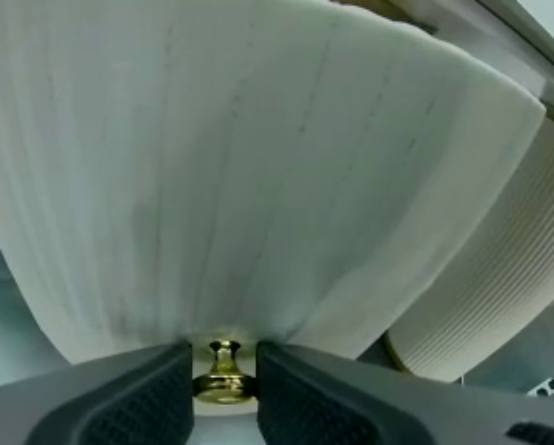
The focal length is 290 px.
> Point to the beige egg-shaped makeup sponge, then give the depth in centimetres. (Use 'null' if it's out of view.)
null
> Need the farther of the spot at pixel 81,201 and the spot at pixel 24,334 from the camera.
spot at pixel 24,334
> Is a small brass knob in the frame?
yes
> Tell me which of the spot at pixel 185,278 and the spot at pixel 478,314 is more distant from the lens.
spot at pixel 478,314
